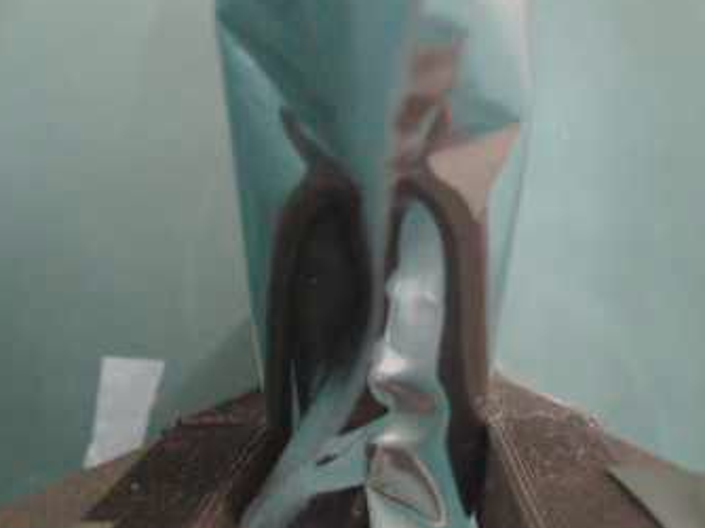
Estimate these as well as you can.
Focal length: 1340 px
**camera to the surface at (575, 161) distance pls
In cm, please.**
16 centimetres

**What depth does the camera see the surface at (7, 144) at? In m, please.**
0.16 metres

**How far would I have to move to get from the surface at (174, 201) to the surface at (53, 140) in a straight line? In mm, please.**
17 millimetres

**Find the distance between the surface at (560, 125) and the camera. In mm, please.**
165 millimetres

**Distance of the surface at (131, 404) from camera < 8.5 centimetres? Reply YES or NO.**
NO

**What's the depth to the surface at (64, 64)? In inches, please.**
7 inches

